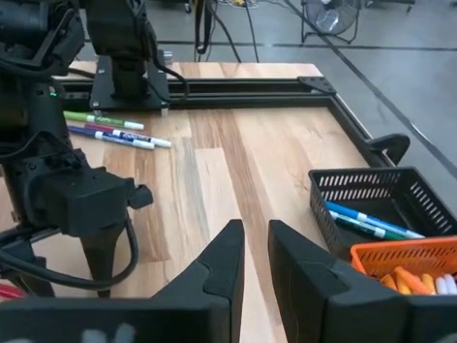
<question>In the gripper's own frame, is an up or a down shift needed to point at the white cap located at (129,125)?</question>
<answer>down</answer>
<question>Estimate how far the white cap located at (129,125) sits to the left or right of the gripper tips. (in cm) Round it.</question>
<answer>left 16 cm</answer>
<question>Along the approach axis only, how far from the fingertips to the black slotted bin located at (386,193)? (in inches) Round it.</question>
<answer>12 in</answer>
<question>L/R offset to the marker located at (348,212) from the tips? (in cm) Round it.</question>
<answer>right 15 cm</answer>
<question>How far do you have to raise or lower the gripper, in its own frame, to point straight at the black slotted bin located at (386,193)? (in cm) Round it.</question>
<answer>down 12 cm</answer>
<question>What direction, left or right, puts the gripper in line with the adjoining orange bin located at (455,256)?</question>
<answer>right</answer>
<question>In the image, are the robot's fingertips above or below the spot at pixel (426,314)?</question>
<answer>above</answer>
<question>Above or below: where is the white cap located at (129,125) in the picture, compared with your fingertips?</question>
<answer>above</answer>
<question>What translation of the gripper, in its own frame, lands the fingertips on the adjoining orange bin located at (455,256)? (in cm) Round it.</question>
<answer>right 24 cm, down 15 cm, forward 20 cm</answer>
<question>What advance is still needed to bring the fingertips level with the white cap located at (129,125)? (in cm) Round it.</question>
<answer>39 cm</answer>
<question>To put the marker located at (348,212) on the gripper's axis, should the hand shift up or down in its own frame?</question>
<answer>down</answer>
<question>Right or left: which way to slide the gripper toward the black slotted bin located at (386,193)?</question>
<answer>right</answer>
